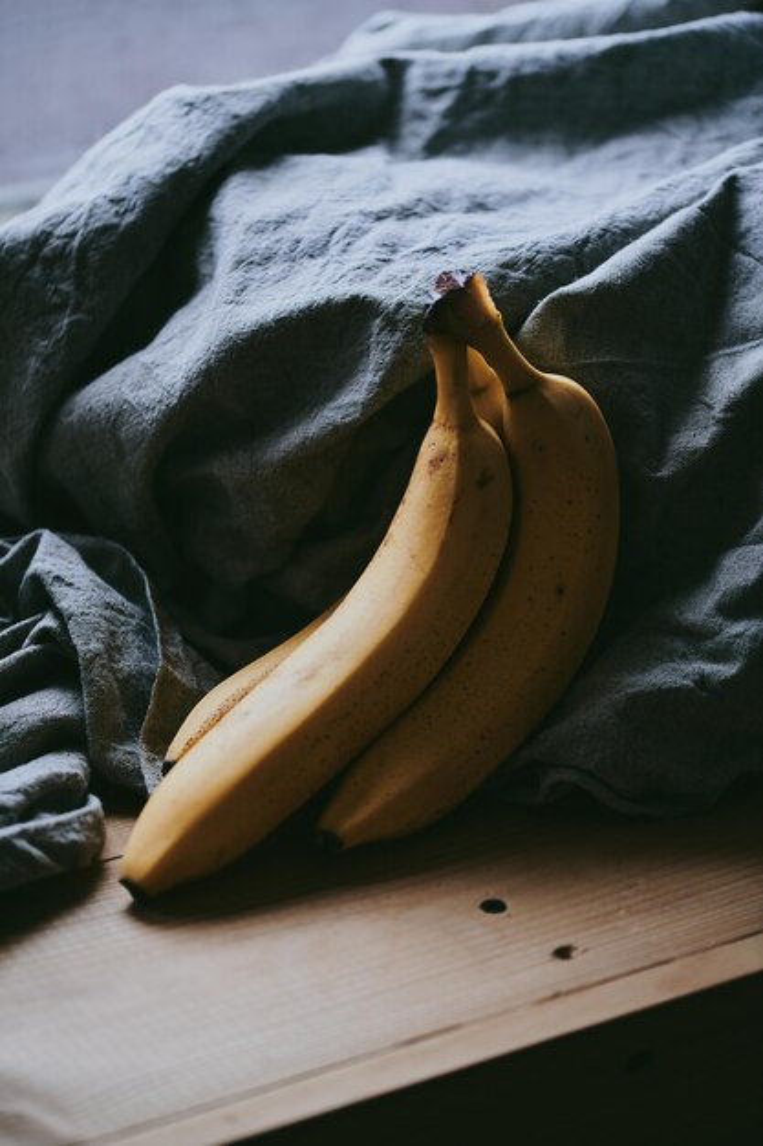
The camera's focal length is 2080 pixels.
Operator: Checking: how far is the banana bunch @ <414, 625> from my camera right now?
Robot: About 612 mm.
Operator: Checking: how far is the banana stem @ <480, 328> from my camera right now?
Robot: About 599 mm.
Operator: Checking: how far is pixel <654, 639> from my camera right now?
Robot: About 625 mm.
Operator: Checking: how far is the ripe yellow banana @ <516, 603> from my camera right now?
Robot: About 622 mm.
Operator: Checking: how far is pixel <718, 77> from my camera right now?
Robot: About 767 mm.
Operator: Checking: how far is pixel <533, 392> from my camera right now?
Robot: About 615 mm.
